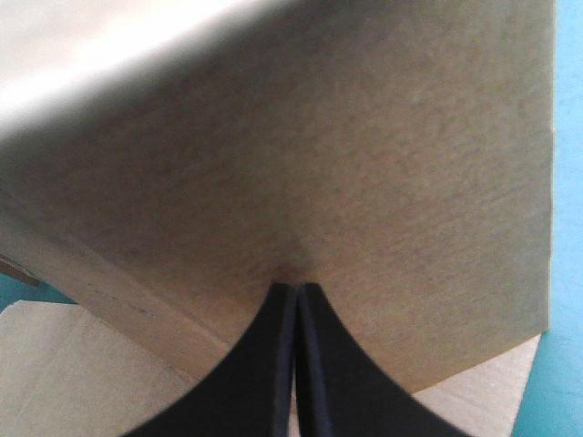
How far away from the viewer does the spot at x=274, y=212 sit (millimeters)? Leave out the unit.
101
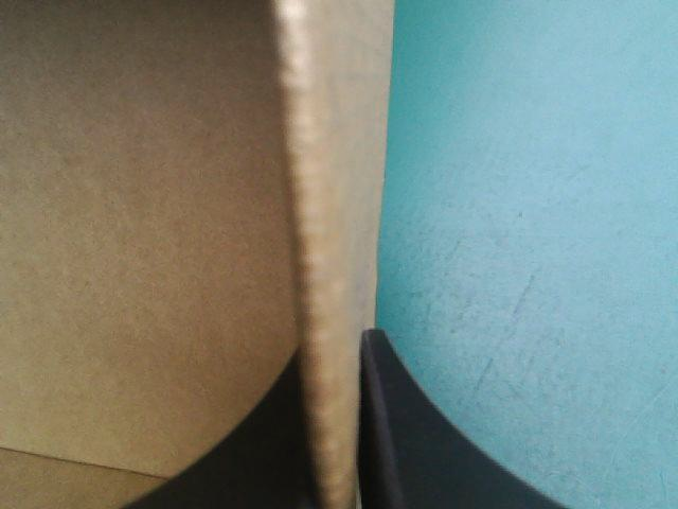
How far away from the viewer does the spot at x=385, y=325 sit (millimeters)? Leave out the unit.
315
